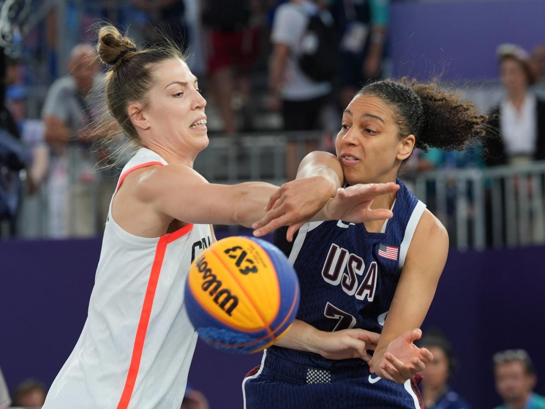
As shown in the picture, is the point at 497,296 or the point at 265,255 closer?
the point at 265,255

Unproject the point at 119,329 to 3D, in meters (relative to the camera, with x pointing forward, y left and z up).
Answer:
(6.51, 0.55, -0.45)

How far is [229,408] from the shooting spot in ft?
49.2

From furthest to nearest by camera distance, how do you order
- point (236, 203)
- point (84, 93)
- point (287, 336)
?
point (84, 93)
point (287, 336)
point (236, 203)

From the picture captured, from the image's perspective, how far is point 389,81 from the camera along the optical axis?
7316 mm

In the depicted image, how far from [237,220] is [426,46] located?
13.9m

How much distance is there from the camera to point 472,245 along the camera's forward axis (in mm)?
15586

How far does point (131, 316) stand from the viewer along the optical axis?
6523 millimetres

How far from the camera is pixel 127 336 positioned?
651cm

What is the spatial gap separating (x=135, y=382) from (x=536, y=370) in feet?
29.5

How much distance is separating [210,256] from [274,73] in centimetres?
1044

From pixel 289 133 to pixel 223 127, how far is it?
1.70 m

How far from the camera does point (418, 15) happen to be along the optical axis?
64.5ft

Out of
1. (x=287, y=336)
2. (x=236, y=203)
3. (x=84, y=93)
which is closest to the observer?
(x=236, y=203)

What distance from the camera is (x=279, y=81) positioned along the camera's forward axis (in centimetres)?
1634

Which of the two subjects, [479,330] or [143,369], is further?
[479,330]

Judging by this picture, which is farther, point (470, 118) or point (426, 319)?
point (426, 319)

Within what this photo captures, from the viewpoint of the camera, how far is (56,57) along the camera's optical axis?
18.1 meters

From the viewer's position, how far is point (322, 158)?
669 cm

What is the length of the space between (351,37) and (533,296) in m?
3.31

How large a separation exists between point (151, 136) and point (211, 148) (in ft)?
29.2

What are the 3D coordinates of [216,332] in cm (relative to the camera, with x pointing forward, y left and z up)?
(584, 18, -41)

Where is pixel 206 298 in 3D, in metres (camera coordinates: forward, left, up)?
(5.74, 0.21, -0.30)
